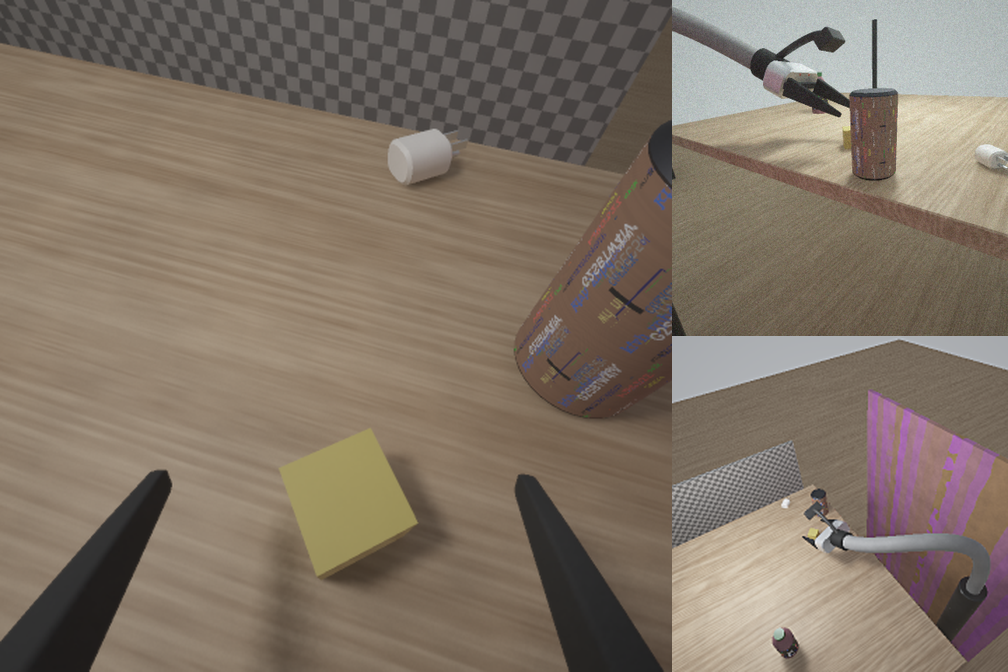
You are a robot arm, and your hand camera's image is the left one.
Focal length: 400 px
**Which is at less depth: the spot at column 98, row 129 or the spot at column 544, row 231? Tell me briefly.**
The spot at column 544, row 231, I think.

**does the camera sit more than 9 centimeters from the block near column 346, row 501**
yes

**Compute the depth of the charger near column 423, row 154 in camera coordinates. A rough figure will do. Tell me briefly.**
27 centimeters.

